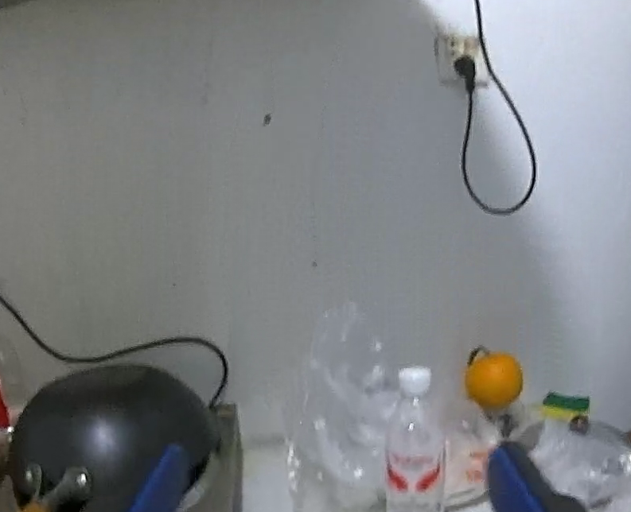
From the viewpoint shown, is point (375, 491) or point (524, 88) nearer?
point (375, 491)

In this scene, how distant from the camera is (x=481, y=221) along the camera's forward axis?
2.602 feet

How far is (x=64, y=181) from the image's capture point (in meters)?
0.731

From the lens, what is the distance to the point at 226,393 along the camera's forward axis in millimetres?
781

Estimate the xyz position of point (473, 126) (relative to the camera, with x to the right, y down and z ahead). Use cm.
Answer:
(26.4, -22.7, 78.0)

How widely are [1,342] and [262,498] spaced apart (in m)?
0.476

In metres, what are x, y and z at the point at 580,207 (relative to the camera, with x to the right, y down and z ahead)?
(0.486, -0.102, 0.807)

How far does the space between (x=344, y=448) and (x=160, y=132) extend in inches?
21.60

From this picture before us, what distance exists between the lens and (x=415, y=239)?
787 mm

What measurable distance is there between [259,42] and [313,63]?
0.096m

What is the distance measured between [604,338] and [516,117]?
0.460m

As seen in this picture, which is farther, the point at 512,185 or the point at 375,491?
the point at 512,185

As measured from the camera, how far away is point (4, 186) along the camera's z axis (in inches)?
28.34

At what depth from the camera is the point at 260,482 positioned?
65.7 cm

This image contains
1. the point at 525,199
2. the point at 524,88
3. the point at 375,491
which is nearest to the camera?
the point at 375,491

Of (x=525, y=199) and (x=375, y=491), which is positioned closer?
(x=375, y=491)

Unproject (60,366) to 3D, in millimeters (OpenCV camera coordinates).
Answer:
(-445, 177, 748)

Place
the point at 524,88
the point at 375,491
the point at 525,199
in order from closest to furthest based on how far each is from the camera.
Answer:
the point at 375,491 → the point at 525,199 → the point at 524,88

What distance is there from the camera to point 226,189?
0.756 meters

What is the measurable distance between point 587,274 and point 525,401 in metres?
0.270

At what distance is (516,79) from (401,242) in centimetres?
36.9

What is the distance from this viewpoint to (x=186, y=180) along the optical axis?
0.750 m

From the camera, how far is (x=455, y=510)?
547 mm
